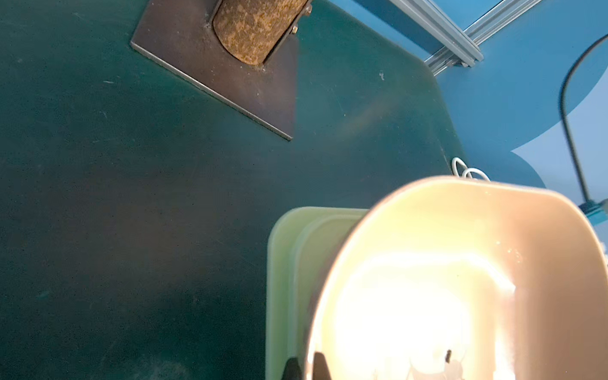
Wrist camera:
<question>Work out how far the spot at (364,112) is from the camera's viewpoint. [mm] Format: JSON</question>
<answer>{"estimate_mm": 388}</answer>
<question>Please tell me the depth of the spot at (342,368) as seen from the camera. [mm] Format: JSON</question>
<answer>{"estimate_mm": 123}</answer>
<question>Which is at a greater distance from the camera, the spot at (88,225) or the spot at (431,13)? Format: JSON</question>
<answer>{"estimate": "spot at (431,13)"}</answer>
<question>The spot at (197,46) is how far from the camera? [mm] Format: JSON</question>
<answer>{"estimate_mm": 235}</answer>
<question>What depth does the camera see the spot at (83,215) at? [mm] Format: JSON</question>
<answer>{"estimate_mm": 150}</answer>
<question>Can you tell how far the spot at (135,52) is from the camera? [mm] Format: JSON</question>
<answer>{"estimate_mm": 202}</answer>
